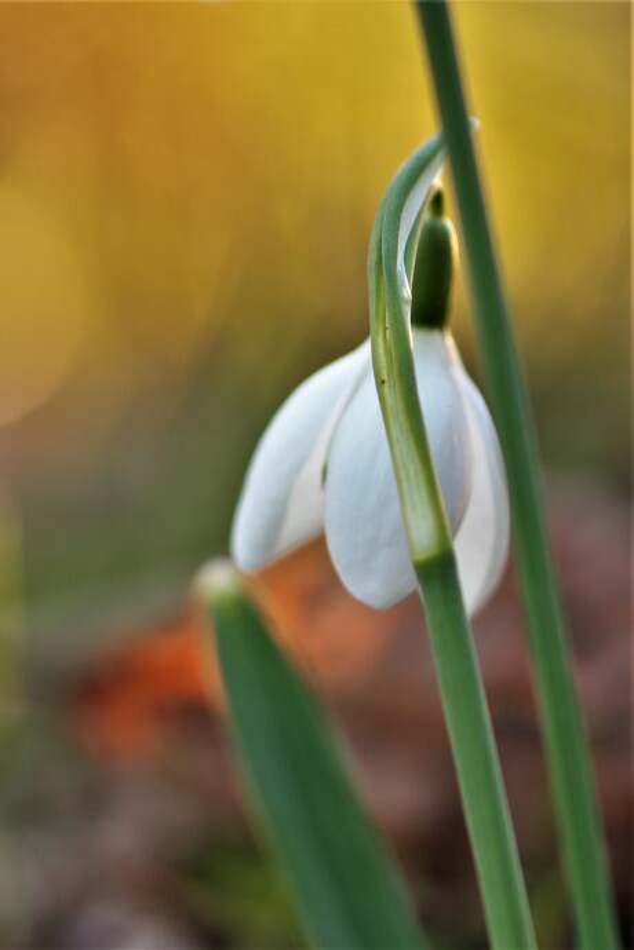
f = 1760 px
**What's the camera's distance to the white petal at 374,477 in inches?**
4.9 in

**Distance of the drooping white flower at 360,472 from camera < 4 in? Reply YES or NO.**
NO

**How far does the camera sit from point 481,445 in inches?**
5.2 in

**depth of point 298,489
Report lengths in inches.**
5.3 in

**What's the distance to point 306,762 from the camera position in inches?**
7.2 in

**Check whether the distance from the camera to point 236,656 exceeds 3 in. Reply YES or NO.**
YES

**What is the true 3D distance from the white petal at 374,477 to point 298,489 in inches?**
0.5 in

